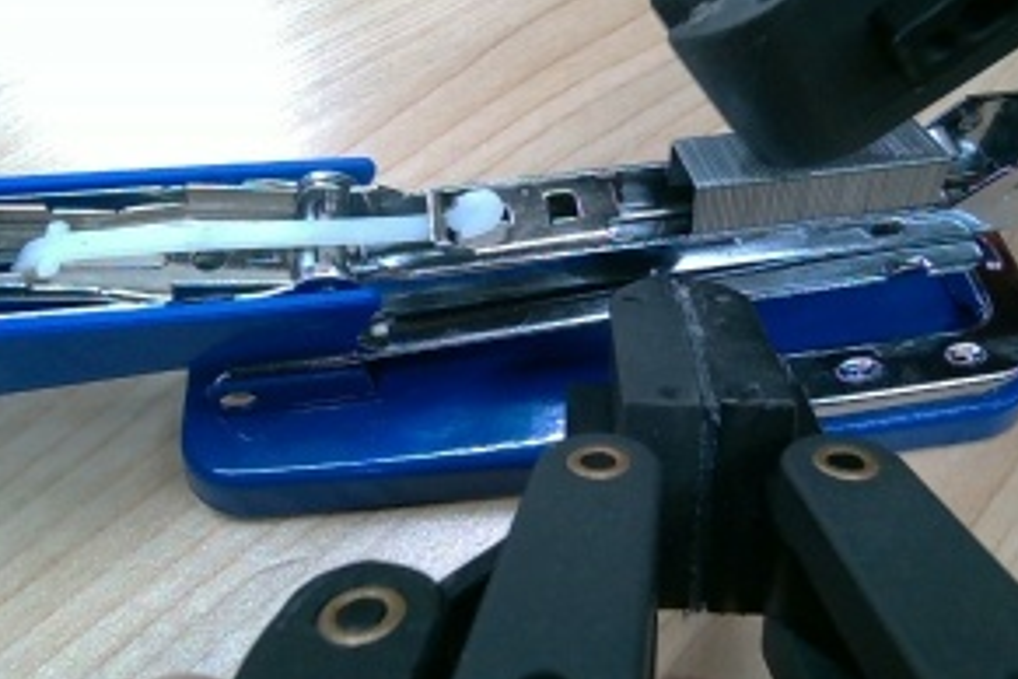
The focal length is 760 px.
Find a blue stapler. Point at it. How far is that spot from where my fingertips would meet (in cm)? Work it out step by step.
Where the fingertips would meet: pixel (663, 383), depth ≈ 11.4 cm
Blue stapler: pixel (306, 285), depth ≈ 9.5 cm
Ahead = object depth - fingertip depth = 9.5 - 11.4 = -1.9 cm
Right of the fingertips ≈ -4.6 cm
Down from the fingertips ≈ -1.3 cm
Distance = sqrt(ahead^2 + right^2 + down^2) = sqrt((-1.9)^2 + (-4.6)^2 + (-1.3)^2) = 5.1 cm
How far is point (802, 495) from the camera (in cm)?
6.2
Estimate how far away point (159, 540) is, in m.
0.11
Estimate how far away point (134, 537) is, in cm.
10.7
